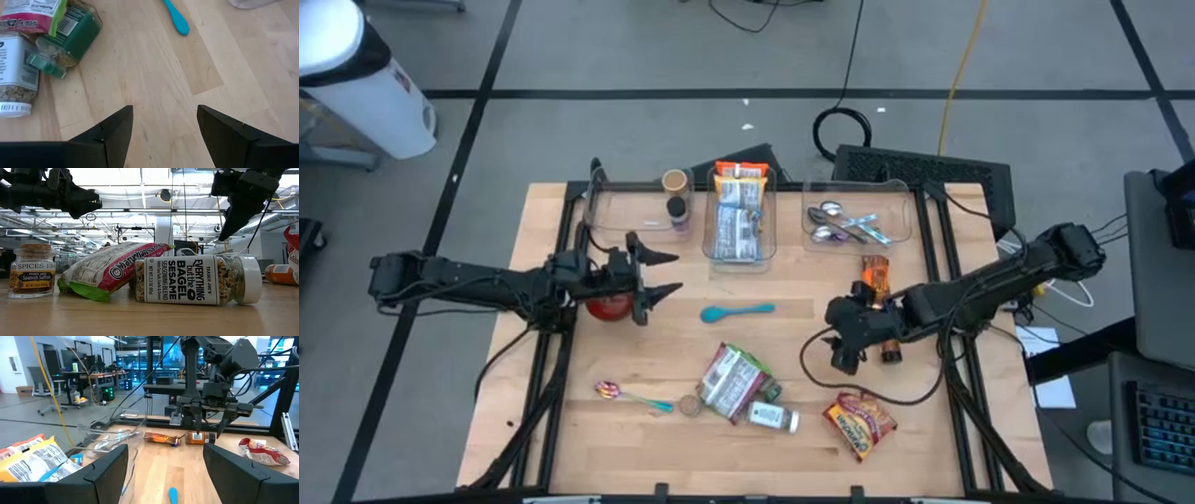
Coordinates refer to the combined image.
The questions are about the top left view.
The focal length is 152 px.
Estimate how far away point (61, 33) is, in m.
0.19
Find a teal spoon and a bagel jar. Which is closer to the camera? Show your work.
Teal spoon: pixel (176, 17), depth ~ 23.0 cm
Bagel jar: pixel (15, 74), depth ~ 18.0 cm
Compare the depths: 18.0 < 23.0
Closer to the camera: bagel jar
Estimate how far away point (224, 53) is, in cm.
22.2
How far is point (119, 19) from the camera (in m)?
0.24
